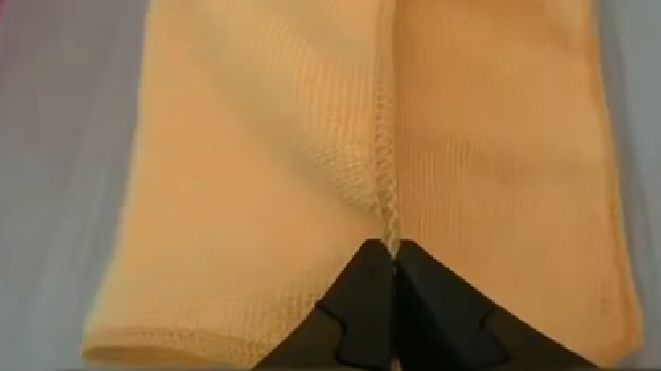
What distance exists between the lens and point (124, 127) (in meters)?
0.207

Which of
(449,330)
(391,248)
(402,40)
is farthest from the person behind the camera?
(402,40)

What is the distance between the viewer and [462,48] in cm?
19.7

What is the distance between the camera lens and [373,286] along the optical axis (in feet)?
0.269

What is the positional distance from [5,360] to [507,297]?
172 mm

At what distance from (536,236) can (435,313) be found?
0.392ft

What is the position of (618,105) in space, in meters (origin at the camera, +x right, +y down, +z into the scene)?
(0.113, -0.032, 0.200)

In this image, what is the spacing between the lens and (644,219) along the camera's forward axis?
0.608 ft

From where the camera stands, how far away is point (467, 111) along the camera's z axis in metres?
0.189

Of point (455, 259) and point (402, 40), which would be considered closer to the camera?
point (455, 259)

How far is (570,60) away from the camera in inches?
7.85

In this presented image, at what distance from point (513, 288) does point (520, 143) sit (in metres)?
0.052

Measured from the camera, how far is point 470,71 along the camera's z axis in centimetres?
19.4

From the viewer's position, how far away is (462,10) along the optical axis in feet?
0.659

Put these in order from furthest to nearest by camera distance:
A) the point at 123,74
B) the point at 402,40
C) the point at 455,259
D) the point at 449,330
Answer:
the point at 123,74 → the point at 402,40 → the point at 455,259 → the point at 449,330

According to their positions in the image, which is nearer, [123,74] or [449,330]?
[449,330]

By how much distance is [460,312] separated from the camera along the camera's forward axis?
72 millimetres

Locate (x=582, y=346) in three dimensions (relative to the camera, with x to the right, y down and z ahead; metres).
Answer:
(0.083, 0.053, 0.168)

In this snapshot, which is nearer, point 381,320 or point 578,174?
point 381,320

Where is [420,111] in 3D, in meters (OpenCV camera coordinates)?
(0.032, -0.026, 0.185)

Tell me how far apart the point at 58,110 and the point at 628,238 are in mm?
224

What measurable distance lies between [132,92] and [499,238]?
0.153 m

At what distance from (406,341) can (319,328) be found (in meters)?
0.025
